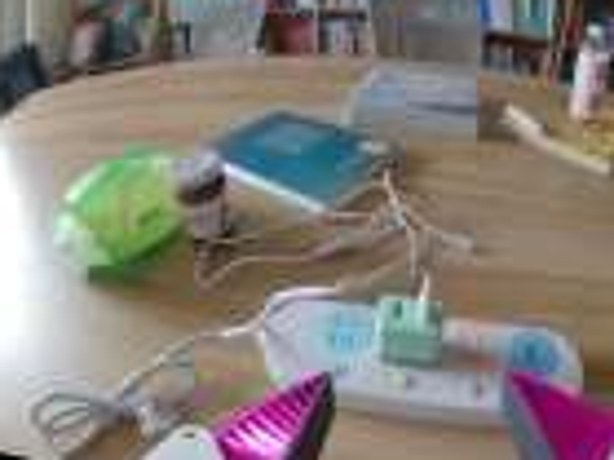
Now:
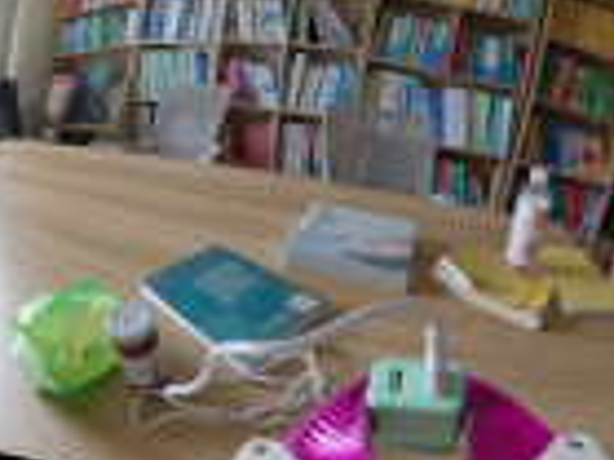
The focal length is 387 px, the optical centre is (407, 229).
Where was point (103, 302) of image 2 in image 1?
[162, 164]
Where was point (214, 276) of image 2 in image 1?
[278, 135]
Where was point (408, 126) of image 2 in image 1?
[453, 10]
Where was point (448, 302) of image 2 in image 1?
[518, 148]
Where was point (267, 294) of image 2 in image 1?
[336, 143]
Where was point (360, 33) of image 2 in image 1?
out of view
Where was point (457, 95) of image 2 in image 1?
out of view
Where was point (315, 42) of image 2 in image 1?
out of view
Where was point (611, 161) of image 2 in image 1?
out of view
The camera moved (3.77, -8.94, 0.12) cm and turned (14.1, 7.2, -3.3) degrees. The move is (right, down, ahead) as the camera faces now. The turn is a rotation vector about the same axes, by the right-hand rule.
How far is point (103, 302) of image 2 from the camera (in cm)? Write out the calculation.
In image 1: (162, 164)
Lens distortion: too large to triangulate
Estimated depth: about 33.0 cm
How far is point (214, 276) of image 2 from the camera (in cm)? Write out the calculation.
In image 1: (278, 135)
Lens distortion: too large to triangulate
Estimated depth: about 52.1 cm
